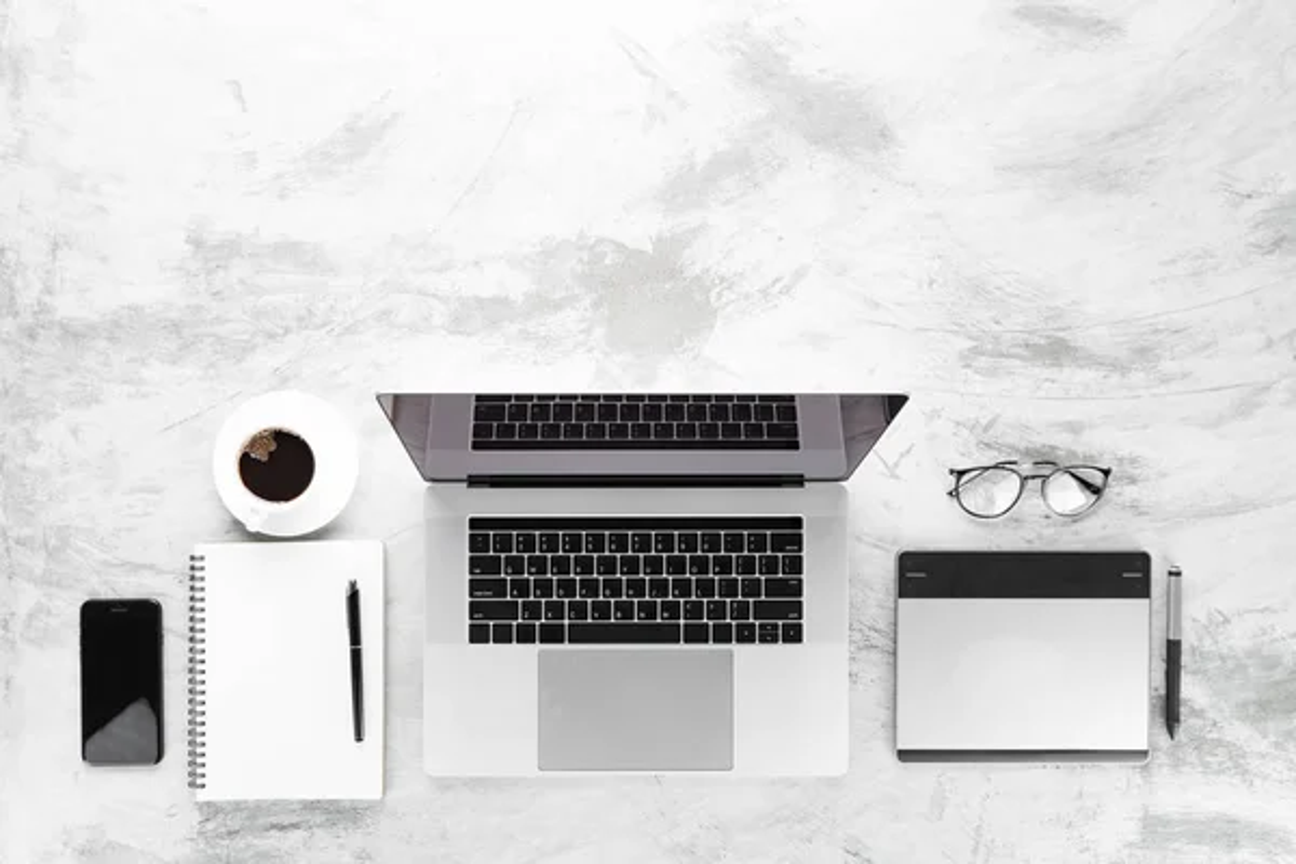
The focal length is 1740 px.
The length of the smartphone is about 0.14 m.
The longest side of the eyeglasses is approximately 0.13 m.
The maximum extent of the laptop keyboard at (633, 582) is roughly 0.27 m.
